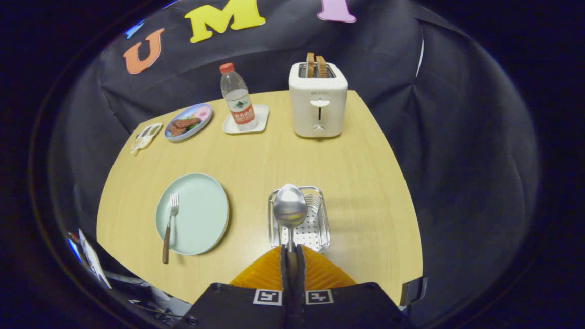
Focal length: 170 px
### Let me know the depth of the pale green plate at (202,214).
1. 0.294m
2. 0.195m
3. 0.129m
1

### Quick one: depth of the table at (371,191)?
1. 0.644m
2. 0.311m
2

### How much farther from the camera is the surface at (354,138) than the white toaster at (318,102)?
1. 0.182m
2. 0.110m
2

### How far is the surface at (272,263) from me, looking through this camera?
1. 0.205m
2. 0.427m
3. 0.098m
3

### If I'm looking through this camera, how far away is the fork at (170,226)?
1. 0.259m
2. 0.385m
1

